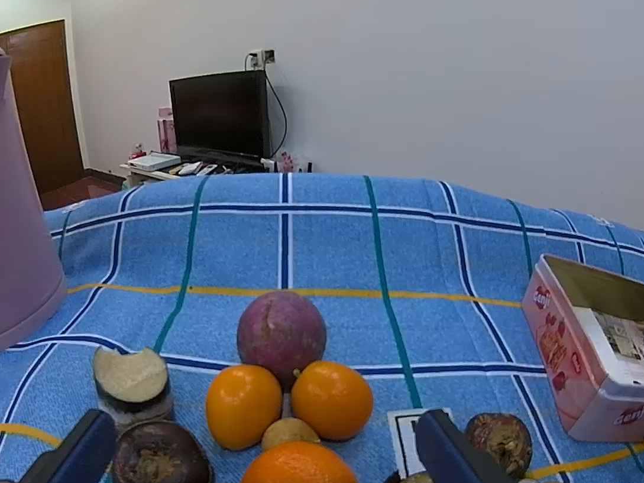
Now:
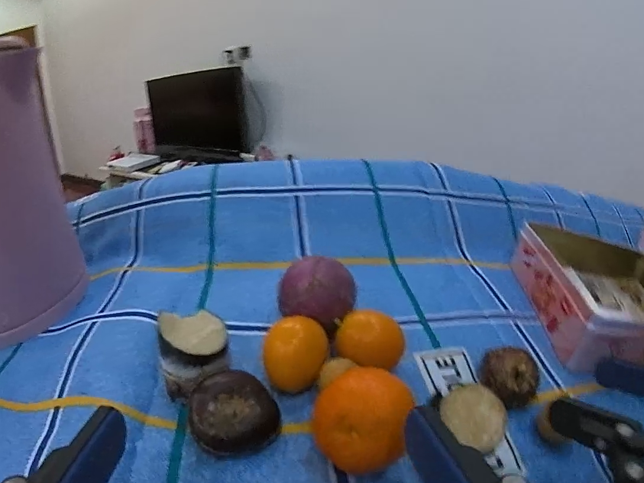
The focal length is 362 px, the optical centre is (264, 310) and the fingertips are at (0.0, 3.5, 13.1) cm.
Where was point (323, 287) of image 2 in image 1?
[283, 331]
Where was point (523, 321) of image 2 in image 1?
[525, 374]
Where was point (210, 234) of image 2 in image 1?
[188, 253]
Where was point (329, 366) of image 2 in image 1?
[274, 427]
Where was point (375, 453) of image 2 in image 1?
out of view
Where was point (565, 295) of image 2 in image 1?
[577, 349]
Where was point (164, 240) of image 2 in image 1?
[142, 256]
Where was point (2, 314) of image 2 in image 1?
out of view
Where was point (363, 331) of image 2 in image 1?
[322, 388]
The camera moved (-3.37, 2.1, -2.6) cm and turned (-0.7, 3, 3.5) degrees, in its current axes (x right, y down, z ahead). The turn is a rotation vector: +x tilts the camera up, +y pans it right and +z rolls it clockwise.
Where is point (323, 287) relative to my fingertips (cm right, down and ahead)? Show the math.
In image 1: (283, 331)
Lens distortion: small
Without the rotation = (283, 331) rotated by (0.7, -3, -3.5) degrees = (265, 326)
Disparity in x = 265 - 323 = -58 px
Pixels from centre = 265 - 264 = 1 px
Depth = (focal length · move right - pixels from centre · move ahead) / disparity = (362 · (-3.37) - 1 · (-2.6)) / (-58) = (-1219.94 - (-2.6)) / (-58) = -1217.34 / (-58) = 21.0 cm
Right of the camera = (x - centre x) · depth / focal length = (323 - 264) · 21.0 / 362 = 3.4 cm
Down from the camera = (y - centre y) · depth / focal length = (287 - 310) · 21.0 / 362 = -1.3 cm
Offset = (right, down, depth) - fingertips = (3.4, -1.3, 21.0) - (0.0, 3.5, 13.1) = (3.4, -4.8, 7.9) cm
Between the fingers? no
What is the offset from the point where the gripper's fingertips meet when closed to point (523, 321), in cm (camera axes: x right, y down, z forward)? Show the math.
In image 1: (525, 374)
Lens distortion: too large to triangulate
Depth ≈ 22.8 cm
Right of the camera ≈ 20.0 cm
Down from the camera ≈ 0.9 cm
Offset = (right, down, depth) - fingertips = (20.0, 0.9, 22.8) - (0.0, 3.5, 13.1) = (20.0, -2.6, 9.7) cm
Between the fingers? no
